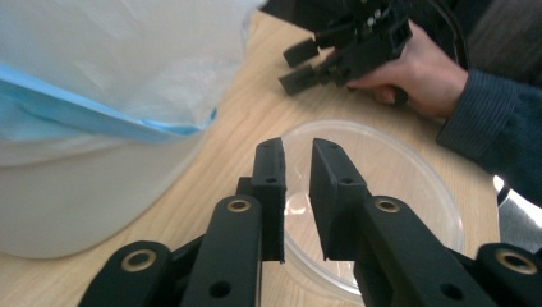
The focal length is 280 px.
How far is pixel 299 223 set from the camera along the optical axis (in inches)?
8.39

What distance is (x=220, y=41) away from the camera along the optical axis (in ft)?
0.441

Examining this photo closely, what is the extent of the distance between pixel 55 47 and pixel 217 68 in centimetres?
7.9

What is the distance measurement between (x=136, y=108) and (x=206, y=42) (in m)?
0.043

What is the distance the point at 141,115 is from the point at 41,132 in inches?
1.51

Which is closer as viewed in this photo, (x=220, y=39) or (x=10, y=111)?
(x=10, y=111)

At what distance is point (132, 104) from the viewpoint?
0.115 metres

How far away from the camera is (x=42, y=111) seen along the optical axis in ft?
0.287

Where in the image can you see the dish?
(396,186)

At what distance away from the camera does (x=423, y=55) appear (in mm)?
270

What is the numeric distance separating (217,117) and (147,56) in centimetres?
17.2

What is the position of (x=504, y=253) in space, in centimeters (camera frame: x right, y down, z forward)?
(4.8, 2.1, 5.7)

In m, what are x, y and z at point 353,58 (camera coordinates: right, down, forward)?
(0.078, -0.090, 0.261)

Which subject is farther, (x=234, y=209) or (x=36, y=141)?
(x=36, y=141)

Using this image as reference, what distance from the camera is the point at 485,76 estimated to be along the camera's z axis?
0.273m

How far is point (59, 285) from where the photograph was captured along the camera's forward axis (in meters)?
0.162

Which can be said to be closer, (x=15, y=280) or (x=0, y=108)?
(x=0, y=108)

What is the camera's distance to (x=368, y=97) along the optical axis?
13.48 inches
